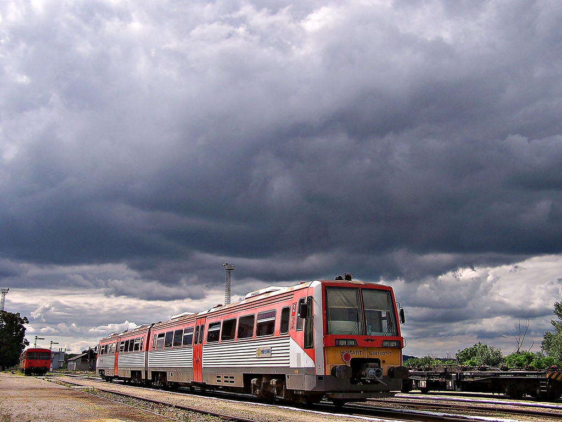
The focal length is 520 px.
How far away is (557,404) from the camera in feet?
58.5

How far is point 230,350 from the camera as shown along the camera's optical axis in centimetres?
2000

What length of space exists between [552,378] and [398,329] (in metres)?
7.67

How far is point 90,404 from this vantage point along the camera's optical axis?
60.5 ft

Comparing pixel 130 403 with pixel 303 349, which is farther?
pixel 130 403

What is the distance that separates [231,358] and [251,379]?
1553mm

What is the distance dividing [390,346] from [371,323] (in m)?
0.92

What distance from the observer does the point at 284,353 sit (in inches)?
640

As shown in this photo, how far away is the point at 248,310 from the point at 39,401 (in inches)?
344

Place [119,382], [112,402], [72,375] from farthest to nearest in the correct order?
[72,375] > [119,382] > [112,402]

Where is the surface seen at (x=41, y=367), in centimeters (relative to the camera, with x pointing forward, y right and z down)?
(5950, -2736, 1794)

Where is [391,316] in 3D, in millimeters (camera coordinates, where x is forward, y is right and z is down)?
(16141, 3417, 3280)

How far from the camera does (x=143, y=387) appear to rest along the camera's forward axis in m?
33.0

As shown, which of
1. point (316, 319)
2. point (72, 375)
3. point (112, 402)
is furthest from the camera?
point (72, 375)

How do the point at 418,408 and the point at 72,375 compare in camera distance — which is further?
the point at 72,375

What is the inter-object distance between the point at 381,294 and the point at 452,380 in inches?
376

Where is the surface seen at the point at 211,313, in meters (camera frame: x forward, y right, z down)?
(22.73, -3.04, 4.48)

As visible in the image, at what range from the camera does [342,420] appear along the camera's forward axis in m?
12.8

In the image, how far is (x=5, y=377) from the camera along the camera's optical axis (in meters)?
47.6

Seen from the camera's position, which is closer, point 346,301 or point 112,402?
point 346,301

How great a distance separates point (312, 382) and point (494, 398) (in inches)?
458

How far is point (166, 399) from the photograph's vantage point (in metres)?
21.0

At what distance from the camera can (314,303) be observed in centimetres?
1519
